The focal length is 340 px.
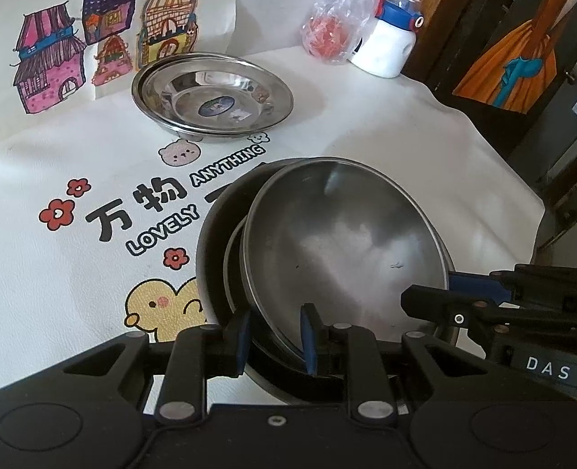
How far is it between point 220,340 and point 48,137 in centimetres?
29.9

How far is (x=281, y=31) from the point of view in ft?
1.554

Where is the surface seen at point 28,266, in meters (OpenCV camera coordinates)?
(-0.193, 0.024, 0.196)

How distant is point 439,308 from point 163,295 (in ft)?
0.587

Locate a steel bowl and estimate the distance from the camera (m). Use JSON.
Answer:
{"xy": [346, 236], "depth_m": 0.201}

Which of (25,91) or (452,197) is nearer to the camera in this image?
(25,91)

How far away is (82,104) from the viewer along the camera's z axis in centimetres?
30.1

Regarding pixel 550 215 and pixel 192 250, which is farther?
pixel 550 215

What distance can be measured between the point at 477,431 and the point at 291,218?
0.468 feet

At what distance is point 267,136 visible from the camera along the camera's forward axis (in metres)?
0.353

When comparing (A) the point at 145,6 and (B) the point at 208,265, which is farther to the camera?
(A) the point at 145,6

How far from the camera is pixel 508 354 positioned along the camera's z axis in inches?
4.48

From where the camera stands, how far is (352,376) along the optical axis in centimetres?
7.6

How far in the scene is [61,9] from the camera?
20.3cm

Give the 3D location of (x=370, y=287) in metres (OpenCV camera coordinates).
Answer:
(0.049, 0.032, 0.198)

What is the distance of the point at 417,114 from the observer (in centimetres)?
49.7

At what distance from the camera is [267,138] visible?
35.2cm

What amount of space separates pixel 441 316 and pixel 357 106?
361 mm

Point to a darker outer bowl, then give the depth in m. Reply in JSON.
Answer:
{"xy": [212, 245], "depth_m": 0.159}

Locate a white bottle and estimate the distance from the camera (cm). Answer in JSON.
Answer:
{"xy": [386, 42], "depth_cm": 47.7}
